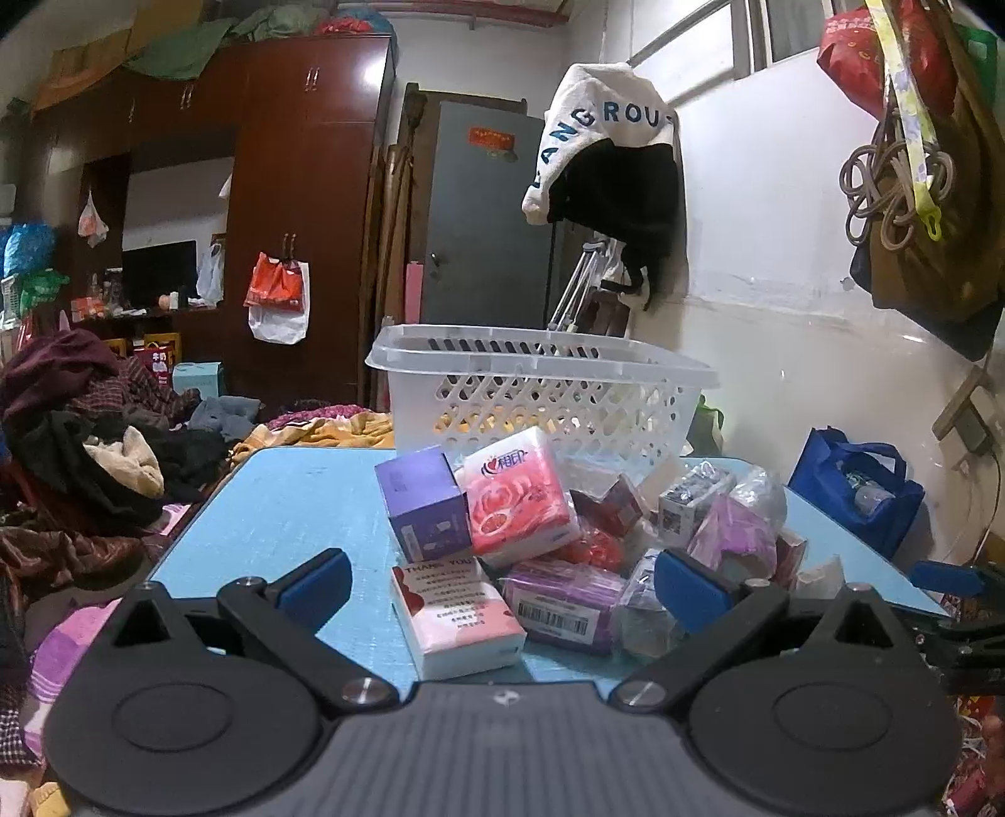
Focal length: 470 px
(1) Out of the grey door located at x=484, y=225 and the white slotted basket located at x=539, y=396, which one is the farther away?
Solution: grey door
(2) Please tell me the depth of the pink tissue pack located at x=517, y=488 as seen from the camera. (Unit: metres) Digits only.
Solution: 0.26
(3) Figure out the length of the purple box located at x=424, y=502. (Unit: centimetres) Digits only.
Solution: 6
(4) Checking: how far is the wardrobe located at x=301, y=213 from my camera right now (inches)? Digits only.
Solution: 79
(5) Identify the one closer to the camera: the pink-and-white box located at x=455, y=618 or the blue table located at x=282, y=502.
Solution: pink-and-white box
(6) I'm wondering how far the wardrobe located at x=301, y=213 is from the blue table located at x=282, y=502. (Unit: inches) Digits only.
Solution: 87
